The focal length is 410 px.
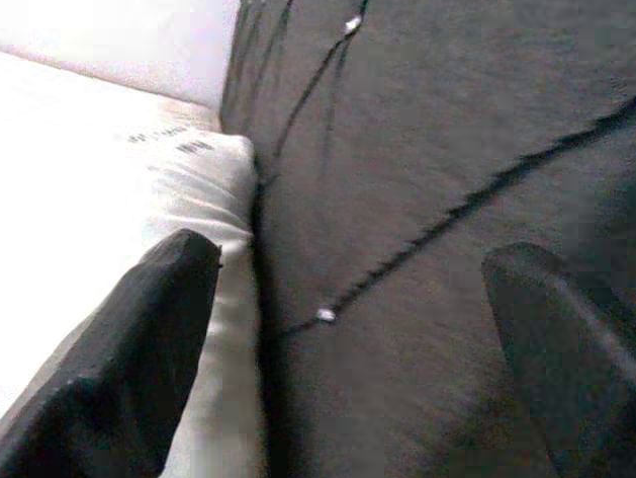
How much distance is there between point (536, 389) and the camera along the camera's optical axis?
0.266ft

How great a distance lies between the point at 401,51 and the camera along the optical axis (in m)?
0.228

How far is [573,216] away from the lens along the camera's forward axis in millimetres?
121

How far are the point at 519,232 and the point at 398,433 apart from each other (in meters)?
0.102

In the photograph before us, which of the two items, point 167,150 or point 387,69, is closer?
point 387,69

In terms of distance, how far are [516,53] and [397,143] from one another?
7.3 cm

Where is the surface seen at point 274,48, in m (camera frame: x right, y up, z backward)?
(-0.060, 0.263, -0.569)

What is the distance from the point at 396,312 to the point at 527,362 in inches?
4.28

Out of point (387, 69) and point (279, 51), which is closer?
point (387, 69)

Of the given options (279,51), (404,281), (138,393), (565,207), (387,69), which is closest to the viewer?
(138,393)

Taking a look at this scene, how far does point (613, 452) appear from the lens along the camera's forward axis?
62 millimetres

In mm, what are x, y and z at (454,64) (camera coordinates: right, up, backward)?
(60, 77, -182)

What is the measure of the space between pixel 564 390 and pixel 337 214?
0.205m

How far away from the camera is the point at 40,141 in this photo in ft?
1.174

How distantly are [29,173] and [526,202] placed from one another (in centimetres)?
33.5

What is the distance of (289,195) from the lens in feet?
1.243

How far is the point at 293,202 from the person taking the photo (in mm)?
365

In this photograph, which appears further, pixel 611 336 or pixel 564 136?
pixel 564 136

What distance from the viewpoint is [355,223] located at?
243 millimetres

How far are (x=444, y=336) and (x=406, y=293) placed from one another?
0.030 meters

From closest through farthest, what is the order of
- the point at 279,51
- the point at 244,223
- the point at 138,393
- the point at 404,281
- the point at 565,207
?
the point at 138,393, the point at 565,207, the point at 404,281, the point at 244,223, the point at 279,51

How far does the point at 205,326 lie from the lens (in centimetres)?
9.2

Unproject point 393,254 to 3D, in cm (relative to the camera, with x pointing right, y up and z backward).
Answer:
(3.7, -0.8, -20.0)
